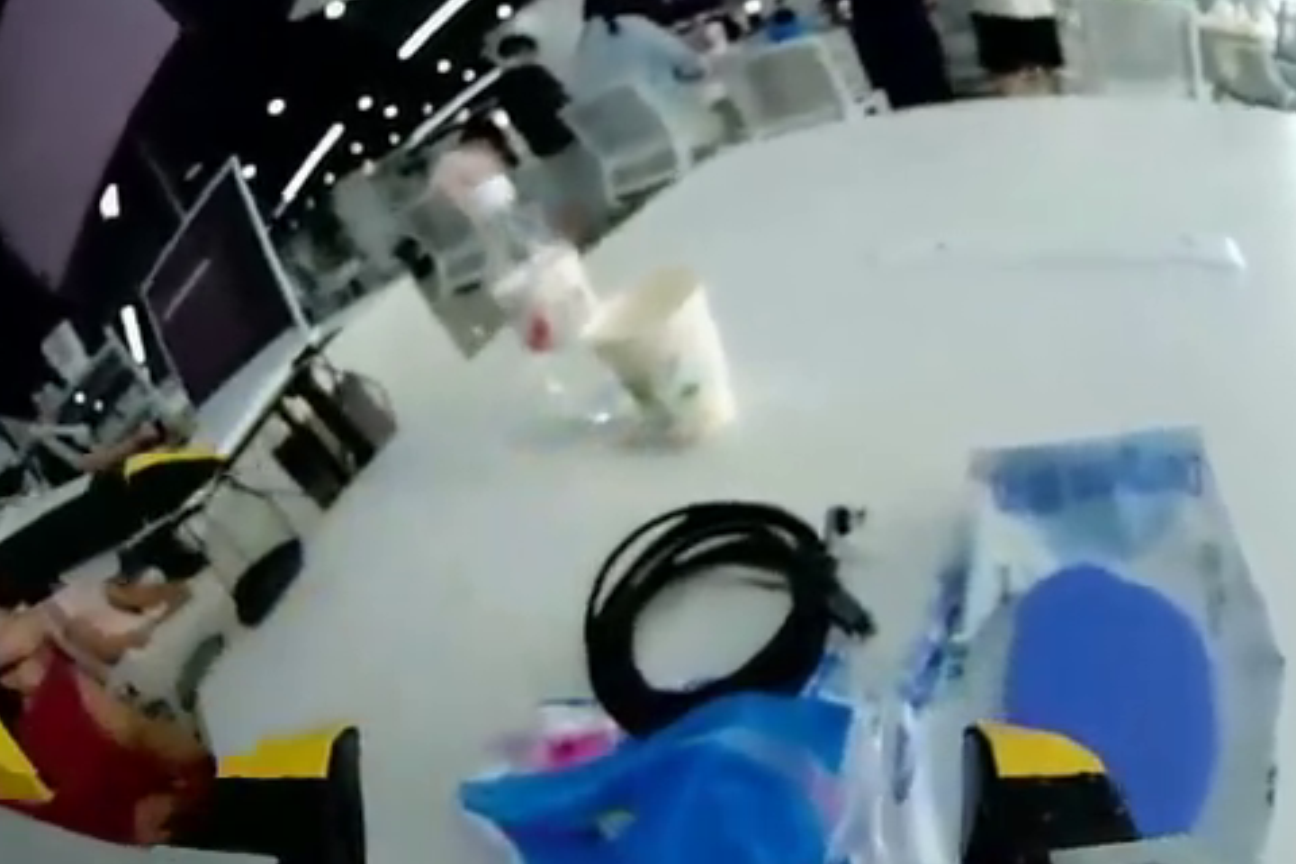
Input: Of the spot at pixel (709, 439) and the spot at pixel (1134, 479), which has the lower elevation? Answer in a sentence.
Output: The one that's lower is the spot at pixel (709, 439).
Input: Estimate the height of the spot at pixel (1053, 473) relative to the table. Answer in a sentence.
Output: The spot at pixel (1053, 473) is 2.4 cm above the table.
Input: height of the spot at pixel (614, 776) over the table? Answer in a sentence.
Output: Measured up from the table, the spot at pixel (614, 776) is at 3.9 cm.
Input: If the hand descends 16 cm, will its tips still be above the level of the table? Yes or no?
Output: no
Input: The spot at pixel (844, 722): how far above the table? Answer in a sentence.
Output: Relative to the table, the height of the spot at pixel (844, 722) is 4.6 cm.
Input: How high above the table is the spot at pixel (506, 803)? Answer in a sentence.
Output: Measured up from the table, the spot at pixel (506, 803) is at 4.1 cm.
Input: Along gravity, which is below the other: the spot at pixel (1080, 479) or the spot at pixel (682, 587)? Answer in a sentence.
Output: The one that's lower is the spot at pixel (682, 587).
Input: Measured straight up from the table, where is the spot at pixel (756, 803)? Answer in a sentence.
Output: Relative to the table, the height of the spot at pixel (756, 803) is 3.7 cm.
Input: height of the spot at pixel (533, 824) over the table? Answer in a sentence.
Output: Measured up from the table, the spot at pixel (533, 824) is at 3.4 cm.
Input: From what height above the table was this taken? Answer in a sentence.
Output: The lens's height over the table is 18.4 cm.
